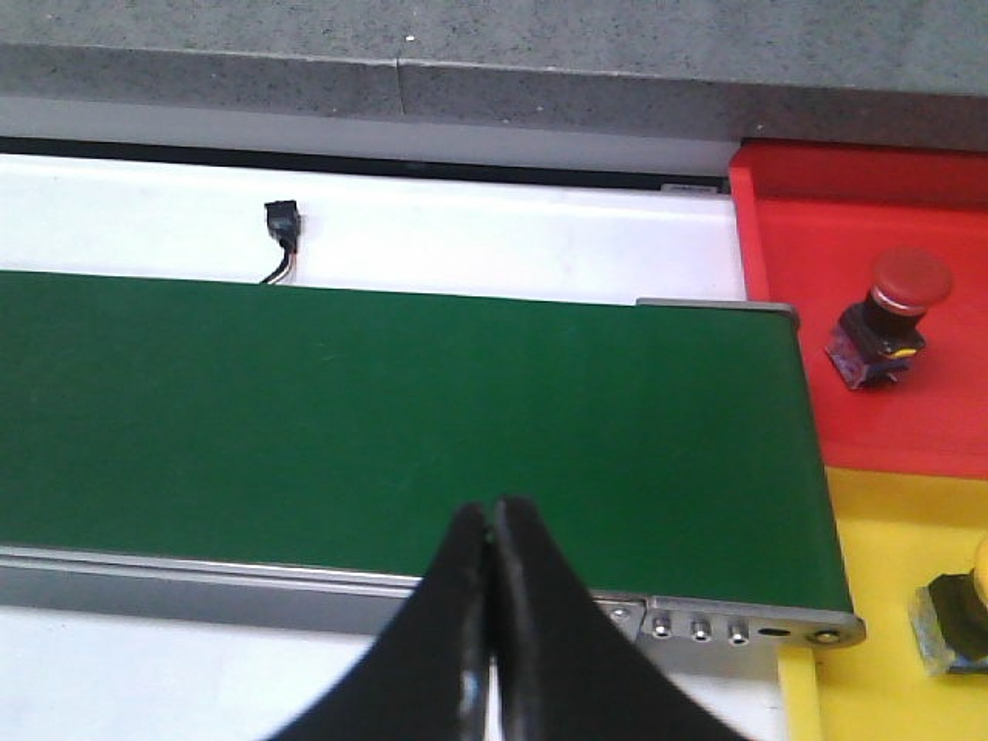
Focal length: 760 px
Input: is the red button left or right of the small black connector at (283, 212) in this picture?
Output: Right.
Input: In the wrist camera image, does the yellow tray at (911, 528) need to be moved right or left to be at the small black connector?
Output: Left.
Input: With respect to the image's vertical axis, is the yellow tray at (911, 528) displaced down or up from the small black connector?
Output: Down.
Input: From the red button, is the yellow tray at (911, 528) down or up in the frame?
Output: Down.
